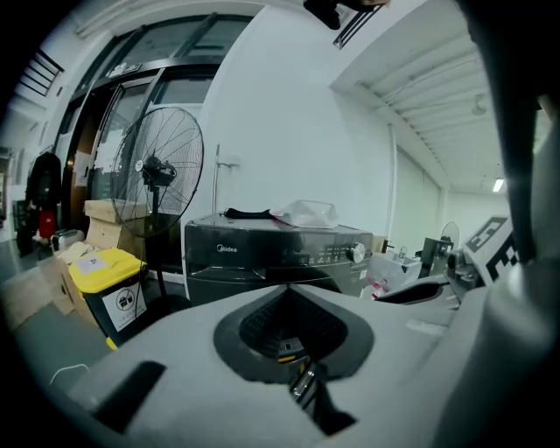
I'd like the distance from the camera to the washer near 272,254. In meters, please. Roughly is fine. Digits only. 0.31
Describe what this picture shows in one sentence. A fisheye view from a gripper shows an indoor space with a dark Midea washing machine against a white wall, a large black standing fan and a bin with a yellow lid.
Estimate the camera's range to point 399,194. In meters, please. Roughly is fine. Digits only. 1.80
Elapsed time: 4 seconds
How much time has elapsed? 4 seconds have elapsed.
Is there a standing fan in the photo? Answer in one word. Yes
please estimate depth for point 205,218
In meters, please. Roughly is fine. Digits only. 0.39
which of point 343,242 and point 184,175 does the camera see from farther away point 184,175
